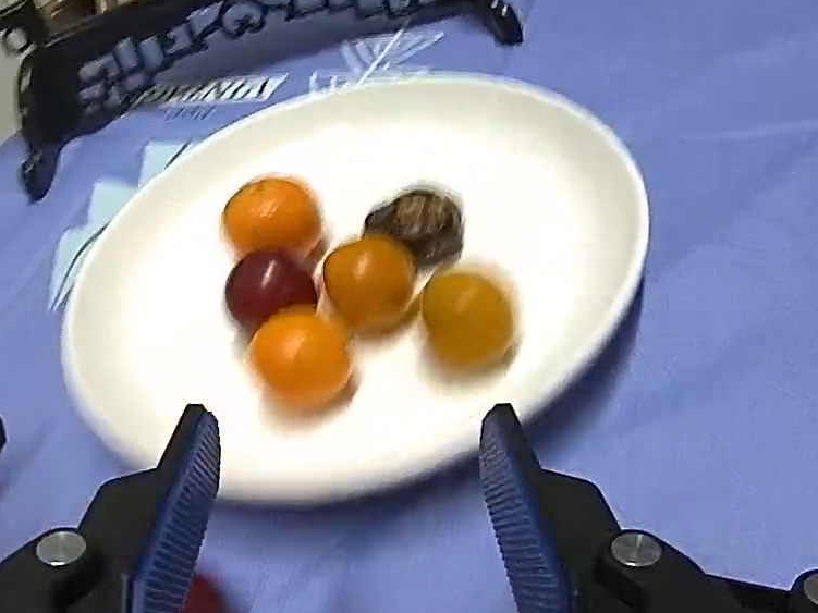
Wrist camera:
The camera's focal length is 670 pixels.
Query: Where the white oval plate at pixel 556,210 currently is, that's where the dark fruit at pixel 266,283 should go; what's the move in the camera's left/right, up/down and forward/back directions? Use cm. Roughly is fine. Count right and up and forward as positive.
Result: (+12, +3, +3)
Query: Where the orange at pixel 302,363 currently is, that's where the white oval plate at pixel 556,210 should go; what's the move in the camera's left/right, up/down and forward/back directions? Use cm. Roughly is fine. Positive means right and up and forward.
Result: (-11, -6, -6)
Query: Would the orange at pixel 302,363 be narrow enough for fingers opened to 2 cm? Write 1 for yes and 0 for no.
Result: 0
